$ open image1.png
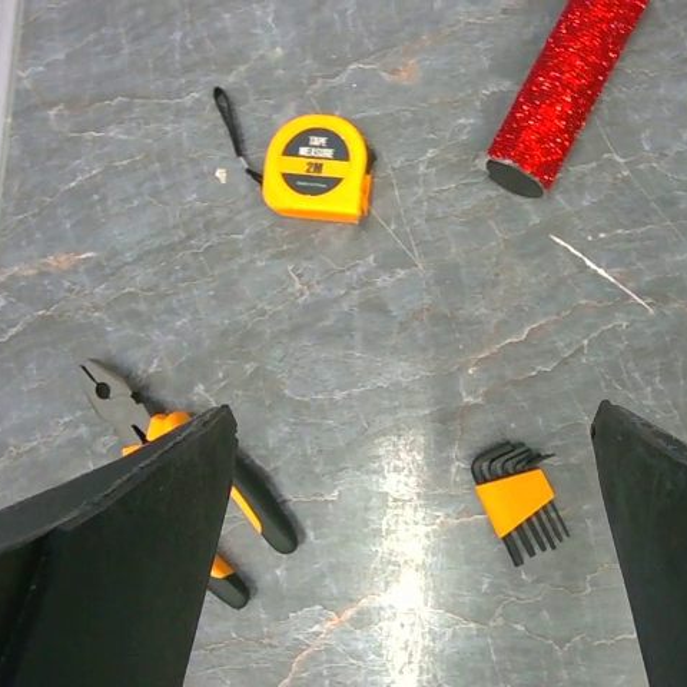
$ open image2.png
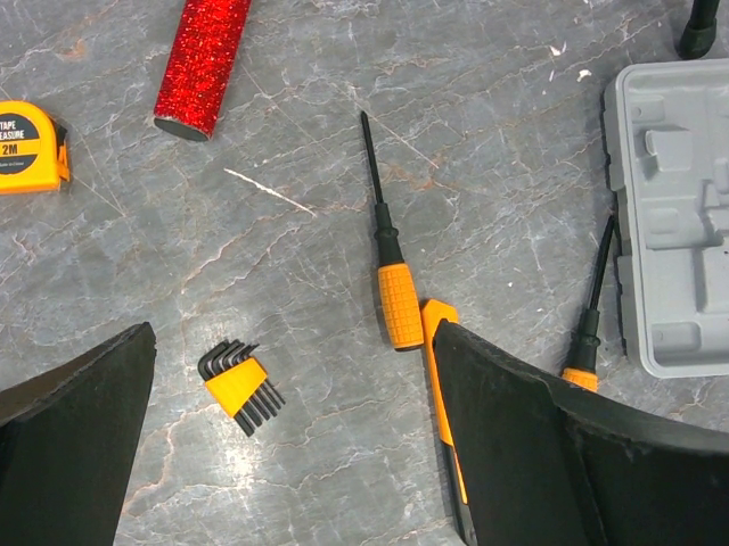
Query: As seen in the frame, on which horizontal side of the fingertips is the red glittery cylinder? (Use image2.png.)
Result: Left
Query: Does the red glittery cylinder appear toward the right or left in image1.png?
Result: Right
